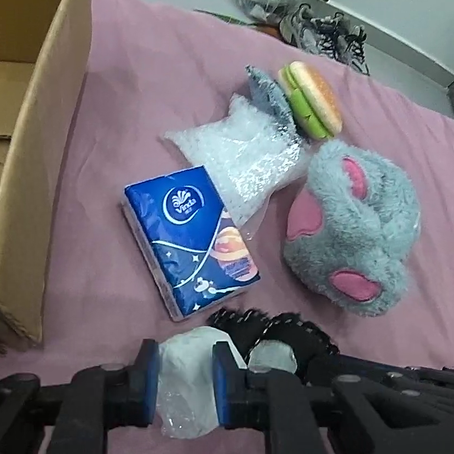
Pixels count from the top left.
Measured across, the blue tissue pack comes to 5.0cm.
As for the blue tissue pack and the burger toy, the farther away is the burger toy.
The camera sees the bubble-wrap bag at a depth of 22.7cm.
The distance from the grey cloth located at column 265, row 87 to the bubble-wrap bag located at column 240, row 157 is 5.3cm.
